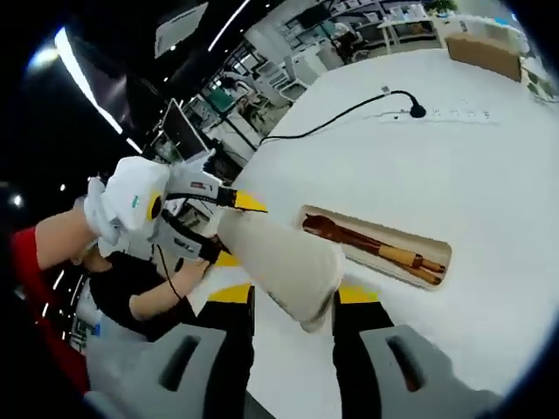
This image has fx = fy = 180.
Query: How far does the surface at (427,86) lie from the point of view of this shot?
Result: 317 millimetres
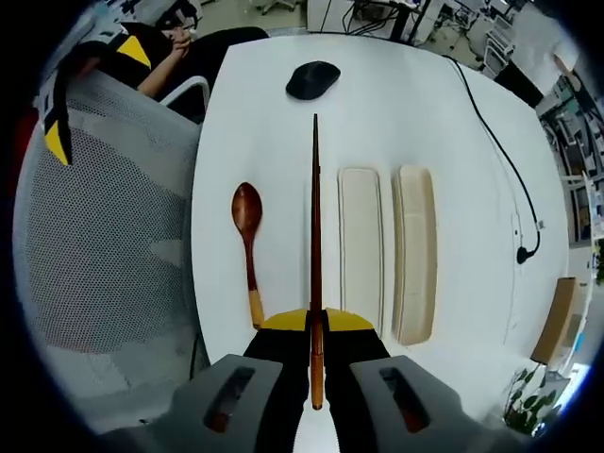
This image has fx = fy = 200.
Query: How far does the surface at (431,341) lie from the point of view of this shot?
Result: 222 millimetres
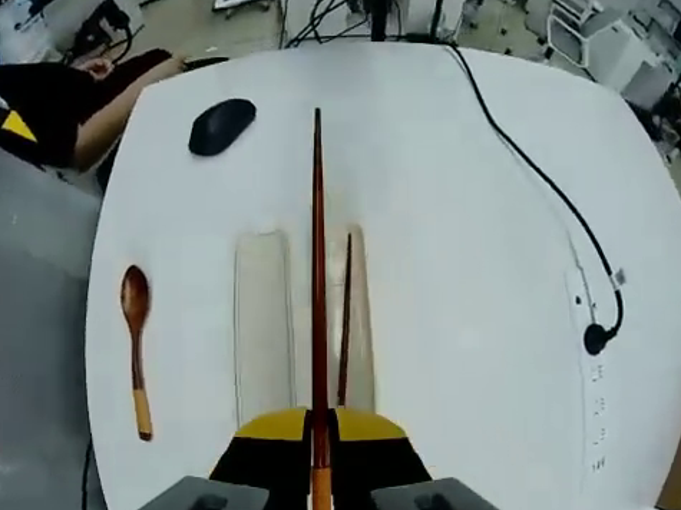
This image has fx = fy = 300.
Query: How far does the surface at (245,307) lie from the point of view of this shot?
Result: 273 millimetres
